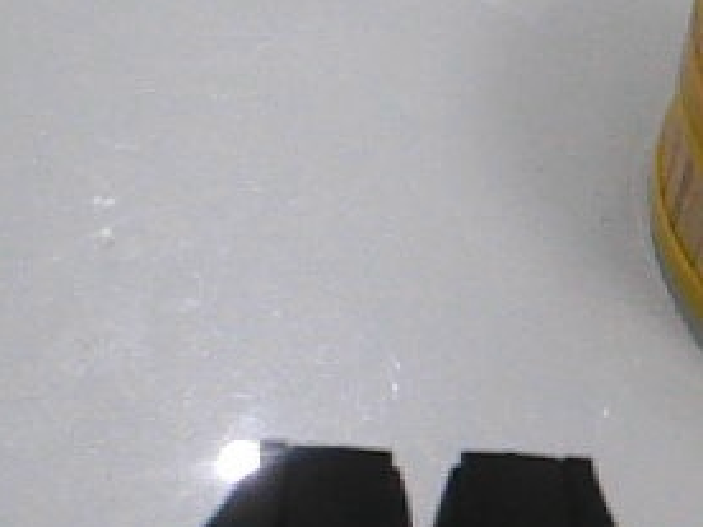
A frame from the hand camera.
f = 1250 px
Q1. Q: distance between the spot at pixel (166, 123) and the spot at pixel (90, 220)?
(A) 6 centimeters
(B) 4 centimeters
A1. (A) 6 centimeters

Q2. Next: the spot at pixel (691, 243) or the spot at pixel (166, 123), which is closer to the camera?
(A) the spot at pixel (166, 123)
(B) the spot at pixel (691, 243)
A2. (B) the spot at pixel (691, 243)

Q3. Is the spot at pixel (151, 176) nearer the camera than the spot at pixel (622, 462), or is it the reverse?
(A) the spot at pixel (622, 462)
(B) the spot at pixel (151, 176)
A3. (A) the spot at pixel (622, 462)

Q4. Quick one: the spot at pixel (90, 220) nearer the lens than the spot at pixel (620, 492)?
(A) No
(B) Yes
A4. (A) No

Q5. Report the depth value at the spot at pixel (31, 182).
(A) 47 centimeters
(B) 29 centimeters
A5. (A) 47 centimeters

